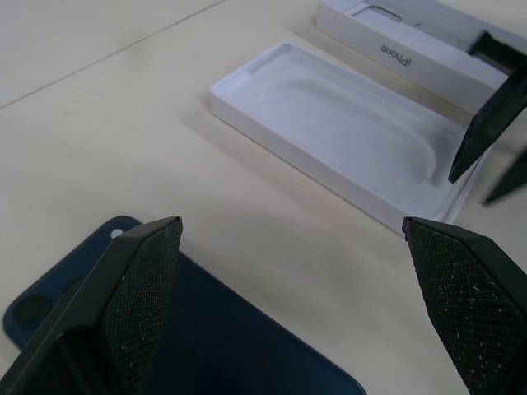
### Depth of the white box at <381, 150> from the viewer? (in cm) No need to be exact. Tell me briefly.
About 22 cm from the camera.

